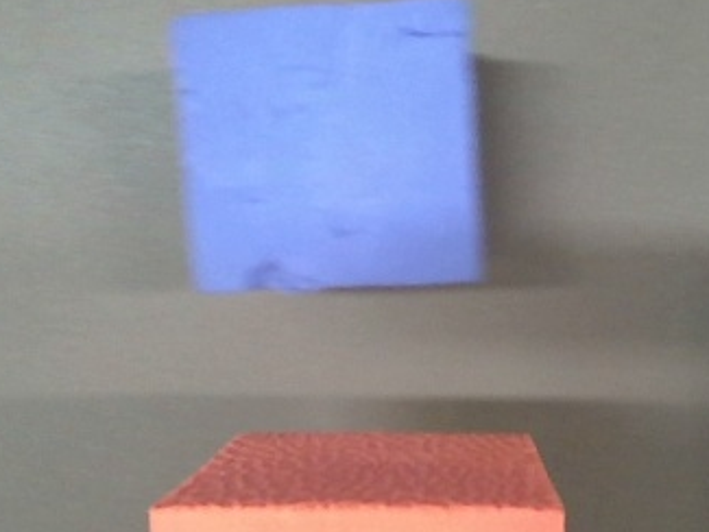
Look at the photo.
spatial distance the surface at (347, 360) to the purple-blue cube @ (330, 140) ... 8.3 cm
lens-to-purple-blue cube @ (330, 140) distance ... 18.1 cm
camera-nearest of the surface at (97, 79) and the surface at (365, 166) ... the surface at (365, 166)
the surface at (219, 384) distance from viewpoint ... 24.9 cm
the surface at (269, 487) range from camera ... 13.0 cm
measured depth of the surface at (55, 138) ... 24.9 cm
